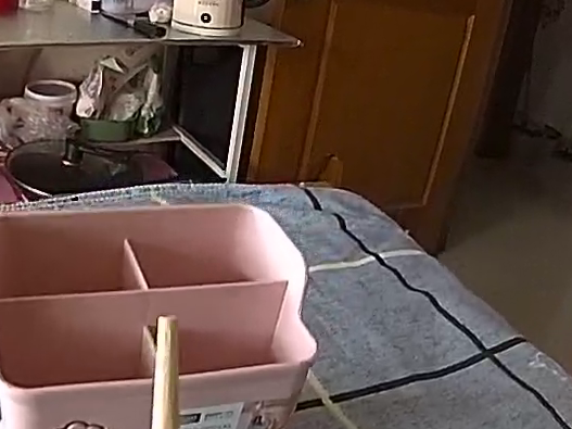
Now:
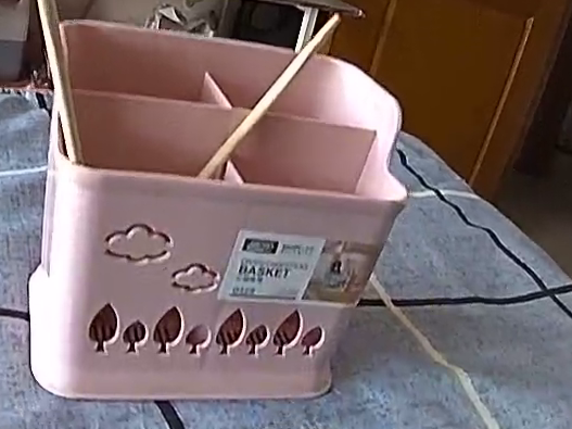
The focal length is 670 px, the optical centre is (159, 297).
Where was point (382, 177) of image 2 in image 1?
[295, 326]
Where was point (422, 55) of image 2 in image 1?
[365, 72]
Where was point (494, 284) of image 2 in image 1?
[433, 354]
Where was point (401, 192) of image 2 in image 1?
[311, 346]
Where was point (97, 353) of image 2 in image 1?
out of view
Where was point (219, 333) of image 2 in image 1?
out of view
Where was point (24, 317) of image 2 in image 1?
out of view
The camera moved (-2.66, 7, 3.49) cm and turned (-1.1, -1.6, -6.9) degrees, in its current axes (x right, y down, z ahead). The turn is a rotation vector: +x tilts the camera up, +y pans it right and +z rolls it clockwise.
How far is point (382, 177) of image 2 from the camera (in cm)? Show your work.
Match in image 1: (295, 326)
Lens distortion: too large to triangulate
Depth: about 28.3 cm
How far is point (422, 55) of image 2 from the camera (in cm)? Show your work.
Match in image 1: (365, 72)
Lens distortion: too large to triangulate
Depth: about 150.7 cm
